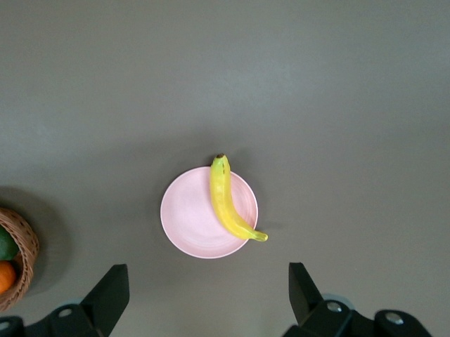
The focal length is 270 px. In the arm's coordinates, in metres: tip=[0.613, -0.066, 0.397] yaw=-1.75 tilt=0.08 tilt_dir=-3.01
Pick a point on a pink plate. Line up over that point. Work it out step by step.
Pink plate: at (191, 225)
Spot straight below the gripper: (214, 167)
Gap right in the image ~ -0.052 m
Gap up in the image ~ -0.132 m
Image right, in the arm's axes = (cos(yaw), sin(yaw)) = (cos(-1.75), sin(-1.75)) = (-0.178, -0.984)
Image up, in the arm's axes = (-sin(yaw), cos(yaw)) = (0.984, -0.178)
Move = gap right * image right + gap up * image up = -0.052 * (-0.178, -0.984) + (-0.132) * (0.984, -0.178) = (-0.121, 0.075) m
Goal = tip + move = (0.613, -0.066) + (-0.121, 0.075) = (0.492, 0.009) m
Distance to move = sqrt((-0.121)**2 + 0.075**2) = 0.142 m
Already lined up (within 0.02 m)? 0.142 >= 0.02, so no
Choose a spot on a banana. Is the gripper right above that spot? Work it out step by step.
Banana: at (226, 212)
Spot straight below the gripper: (214, 167)
Gap right in the image ~ 0.020 m
Gap up in the image ~ -0.092 m
Image right, in the arm's axes = (cos(yaw), sin(yaw)) = (cos(-1.75), sin(-1.75)) = (-0.178, -0.984)
Image up, in the arm's axes = (-sin(yaw), cos(yaw)) = (0.984, -0.178)
Move = gap right * image right + gap up * image up = 0.020 * (-0.178, -0.984) + (-0.092) * (0.984, -0.178) = (-0.094, -0.003) m
Goal = tip + move = (0.613, -0.066) + (-0.094, -0.003) = (0.519, -0.069) m
Distance to move = sqrt((-0.094)**2 + (-0.003)**2) = 0.094 m
Lined up (within 0.02 m)? 0.094 >= 0.02, so no
